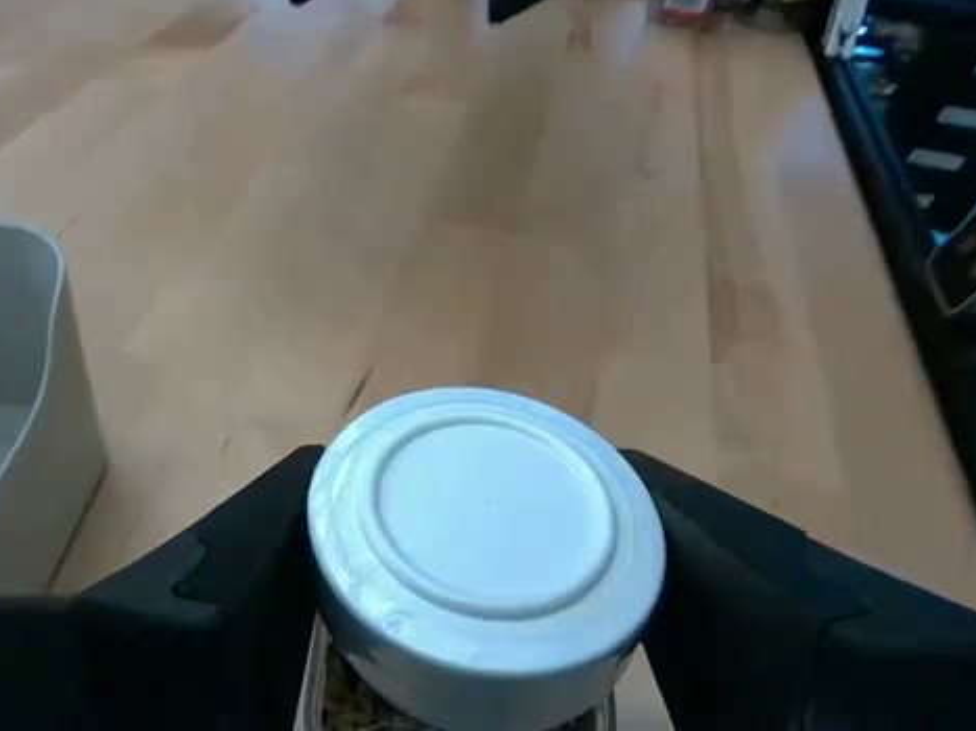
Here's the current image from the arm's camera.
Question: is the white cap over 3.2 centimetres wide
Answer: yes

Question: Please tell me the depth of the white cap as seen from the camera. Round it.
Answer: 8 centimetres

